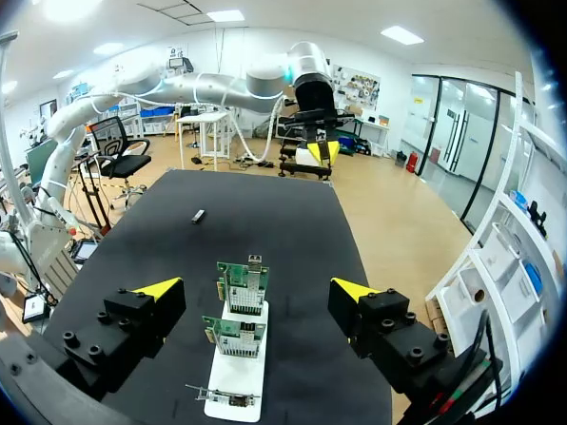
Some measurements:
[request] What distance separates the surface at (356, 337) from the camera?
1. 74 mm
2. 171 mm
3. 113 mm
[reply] 1. 74 mm
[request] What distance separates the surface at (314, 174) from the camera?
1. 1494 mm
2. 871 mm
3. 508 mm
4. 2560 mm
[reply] 4. 2560 mm
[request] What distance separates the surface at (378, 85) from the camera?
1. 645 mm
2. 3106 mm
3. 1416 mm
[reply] 2. 3106 mm
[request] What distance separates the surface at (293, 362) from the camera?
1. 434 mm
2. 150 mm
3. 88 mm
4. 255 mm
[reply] 4. 255 mm
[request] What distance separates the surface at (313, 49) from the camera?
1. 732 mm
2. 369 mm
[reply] 2. 369 mm
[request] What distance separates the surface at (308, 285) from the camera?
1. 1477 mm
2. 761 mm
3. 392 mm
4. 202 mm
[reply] 3. 392 mm
